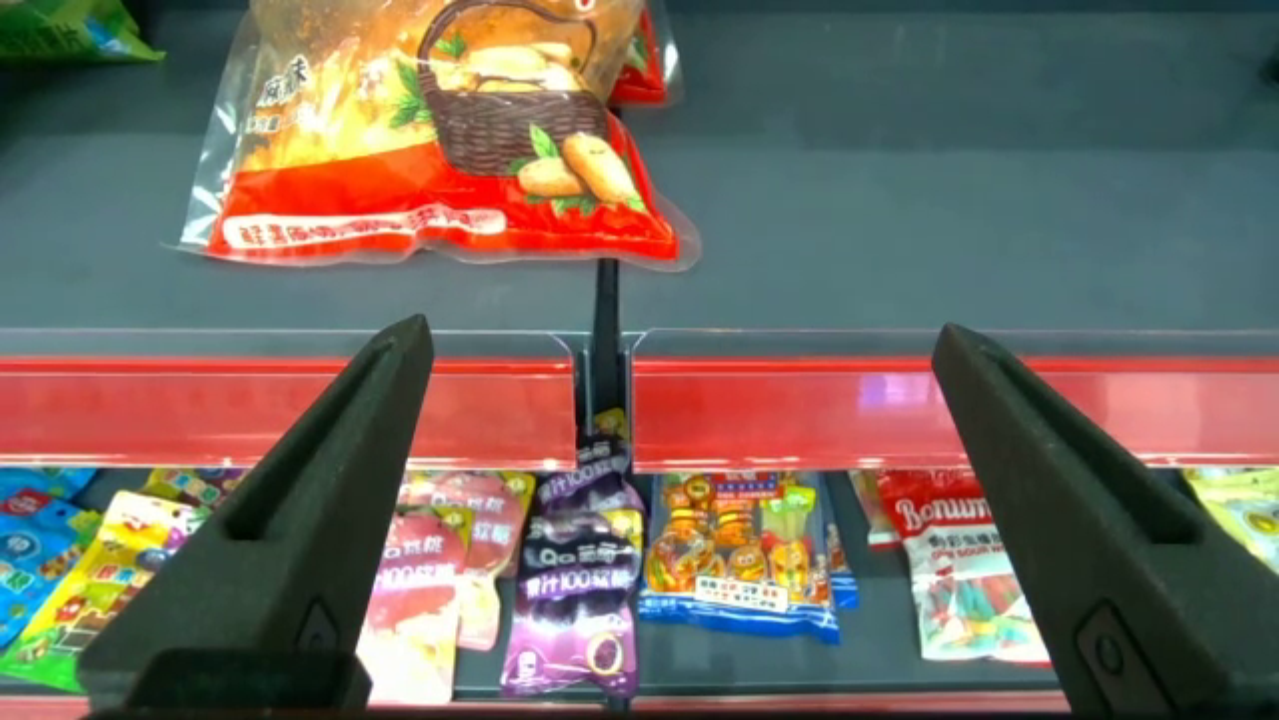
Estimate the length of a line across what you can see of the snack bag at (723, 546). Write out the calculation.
Actual size: about 15.7 cm
Edge pixels: (650, 537), (829, 559)
Size in pixels = sqrt((829 - 650)^2 + (559 - 537)^2) = 180 px
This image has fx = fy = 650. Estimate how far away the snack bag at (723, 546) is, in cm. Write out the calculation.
Depth = focal length * actual size / size in pixels = 650 * 15.7 / 180 = 56.7 cm
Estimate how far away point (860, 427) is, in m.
0.221
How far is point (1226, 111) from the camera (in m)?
0.332
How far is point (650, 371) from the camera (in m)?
0.215
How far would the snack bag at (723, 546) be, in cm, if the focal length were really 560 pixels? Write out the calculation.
Depth = focal length * actual size / size in pixels = 560 * 15.7 / 180 = 48.8 cm
